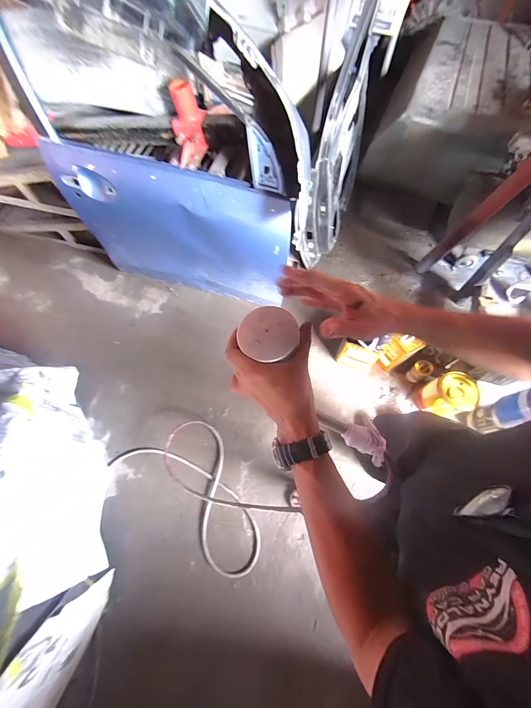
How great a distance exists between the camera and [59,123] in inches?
44.59

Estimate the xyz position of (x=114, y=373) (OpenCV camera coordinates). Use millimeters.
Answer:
(-826, 104, 1497)

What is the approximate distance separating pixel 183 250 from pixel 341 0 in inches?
59.59

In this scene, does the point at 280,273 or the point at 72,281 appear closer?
the point at 280,273

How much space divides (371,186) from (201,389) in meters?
1.88

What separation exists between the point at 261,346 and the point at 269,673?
143.3 cm

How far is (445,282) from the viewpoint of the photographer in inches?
63.76

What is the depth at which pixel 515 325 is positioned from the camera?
1.164ft

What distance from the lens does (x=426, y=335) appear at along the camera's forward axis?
0.37 m

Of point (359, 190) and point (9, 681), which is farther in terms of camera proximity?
point (359, 190)

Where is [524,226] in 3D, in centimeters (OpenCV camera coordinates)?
(104.8, -52.2, 110.8)

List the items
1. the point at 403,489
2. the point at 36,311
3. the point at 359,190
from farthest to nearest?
the point at 359,190 > the point at 36,311 > the point at 403,489

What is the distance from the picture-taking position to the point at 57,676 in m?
0.95

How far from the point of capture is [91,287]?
1.64 m

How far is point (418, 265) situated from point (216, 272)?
1202 mm

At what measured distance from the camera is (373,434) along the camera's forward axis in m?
0.44

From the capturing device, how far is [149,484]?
4.313ft

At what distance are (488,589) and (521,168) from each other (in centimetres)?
148.7

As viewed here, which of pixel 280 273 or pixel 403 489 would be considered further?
pixel 280 273

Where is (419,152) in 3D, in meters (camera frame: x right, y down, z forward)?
(0.886, -1.171, 1.553)

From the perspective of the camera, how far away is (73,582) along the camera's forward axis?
2.656 ft

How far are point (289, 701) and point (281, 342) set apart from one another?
4.726ft

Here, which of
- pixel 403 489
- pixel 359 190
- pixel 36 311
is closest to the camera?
pixel 403 489
